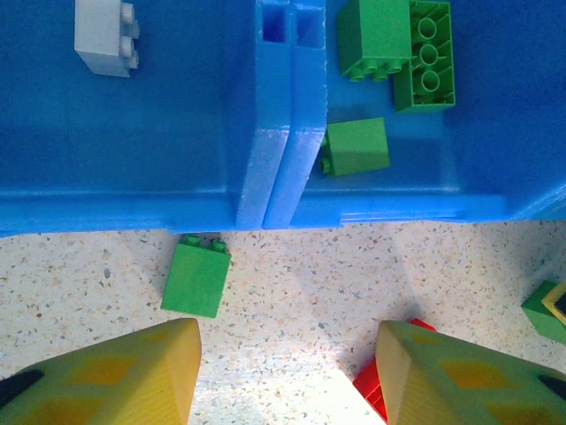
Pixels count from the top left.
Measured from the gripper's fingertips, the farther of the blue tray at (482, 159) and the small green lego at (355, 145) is the blue tray.
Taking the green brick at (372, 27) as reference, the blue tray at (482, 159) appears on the right side in the photo.
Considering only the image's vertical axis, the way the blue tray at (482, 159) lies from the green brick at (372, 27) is down.
